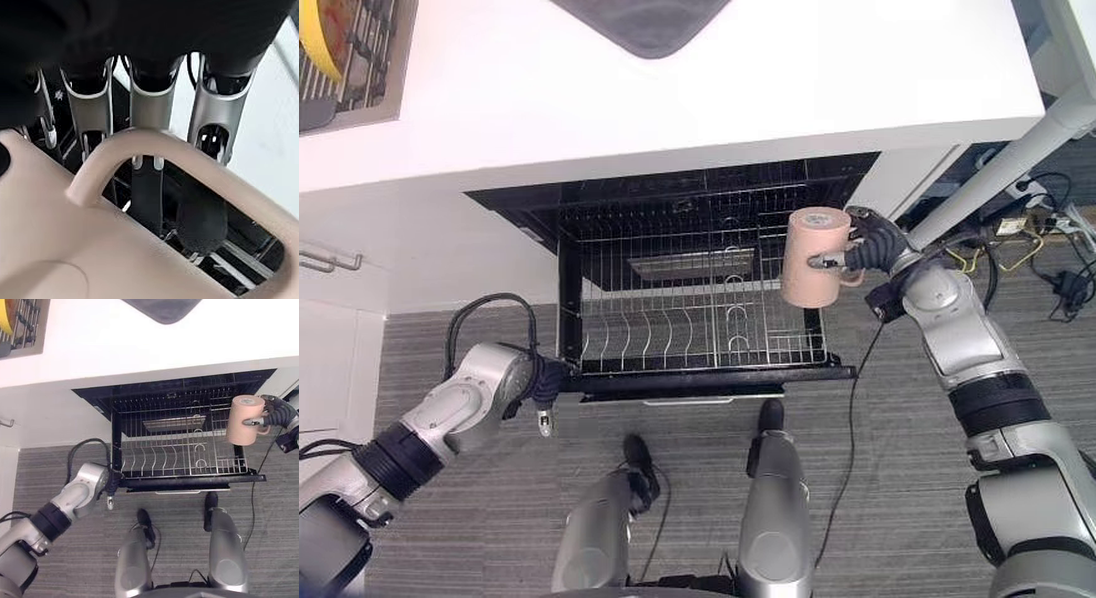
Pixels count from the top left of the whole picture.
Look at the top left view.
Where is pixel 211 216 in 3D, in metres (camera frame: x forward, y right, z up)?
(0.109, 0.019, -0.021)

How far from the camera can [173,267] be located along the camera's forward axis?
10.7 centimetres

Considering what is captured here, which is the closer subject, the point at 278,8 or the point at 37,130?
the point at 278,8

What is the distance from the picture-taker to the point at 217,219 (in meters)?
0.110

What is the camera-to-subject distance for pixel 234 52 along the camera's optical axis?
0.287 ft

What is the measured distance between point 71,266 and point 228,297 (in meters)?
0.051

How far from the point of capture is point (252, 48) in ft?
0.288

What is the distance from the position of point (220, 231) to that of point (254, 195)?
26 mm

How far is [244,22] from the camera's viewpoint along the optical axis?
3.08 inches

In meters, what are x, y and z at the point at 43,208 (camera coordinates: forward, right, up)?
(0.105, -0.033, -0.018)

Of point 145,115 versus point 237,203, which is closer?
point 237,203

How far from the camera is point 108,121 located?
0.146 metres

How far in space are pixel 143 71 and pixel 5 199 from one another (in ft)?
0.206

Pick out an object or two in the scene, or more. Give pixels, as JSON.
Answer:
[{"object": "loop handle", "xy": [246, 195]}]

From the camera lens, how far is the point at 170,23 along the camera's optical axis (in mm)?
73

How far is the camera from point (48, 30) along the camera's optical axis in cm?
5.7

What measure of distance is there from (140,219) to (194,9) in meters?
0.091

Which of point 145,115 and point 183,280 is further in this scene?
point 145,115
